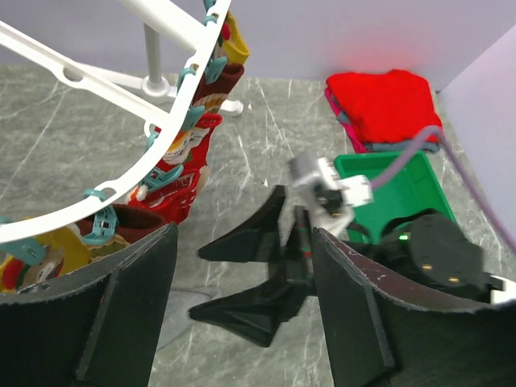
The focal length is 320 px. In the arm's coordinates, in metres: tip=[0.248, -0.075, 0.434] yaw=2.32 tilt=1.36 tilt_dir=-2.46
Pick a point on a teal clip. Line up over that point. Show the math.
Teal clip: at (27, 250)
Where the gripper would land: (181, 317)
Error right in the picture: about -0.126 m
Error up in the picture: about 0.009 m
Picture right, in the arm's axes = (cos(yaw), sin(yaw)) = (cos(2.32), sin(2.32)) = (-0.681, 0.732)
Picture up, in the arm's axes = (-sin(yaw), cos(yaw)) = (-0.732, -0.681)
Move = error right * picture right + error up * picture up = -0.126 * (-0.681, 0.732) + 0.009 * (-0.732, -0.681) = (0.079, -0.098) m
Goal = tip + move = (0.248, -0.075) + (0.079, -0.098) = (0.327, -0.173) m
Distance to move = sqrt(0.079^2 + (-0.098)^2) = 0.126 m
Lined up already (within 0.02 m)? 0.126 >= 0.02, so no
